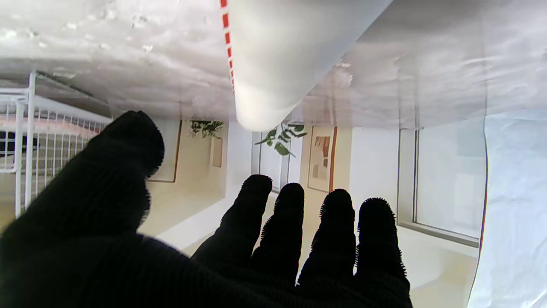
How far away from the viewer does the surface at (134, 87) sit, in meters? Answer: 0.286 m
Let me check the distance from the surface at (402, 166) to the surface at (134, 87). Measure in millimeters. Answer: 578 mm
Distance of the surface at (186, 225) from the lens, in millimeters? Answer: 478 mm
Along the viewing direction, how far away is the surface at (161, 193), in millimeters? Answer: 478 mm
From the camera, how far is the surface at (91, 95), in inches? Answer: 12.5 in
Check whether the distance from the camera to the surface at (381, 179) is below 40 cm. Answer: No
